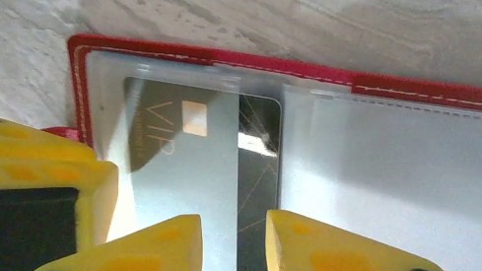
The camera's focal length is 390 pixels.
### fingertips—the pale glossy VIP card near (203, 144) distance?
3.7 cm

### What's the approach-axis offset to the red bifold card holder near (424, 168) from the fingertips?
1.2 cm

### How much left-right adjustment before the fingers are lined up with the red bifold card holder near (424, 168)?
5.0 cm right

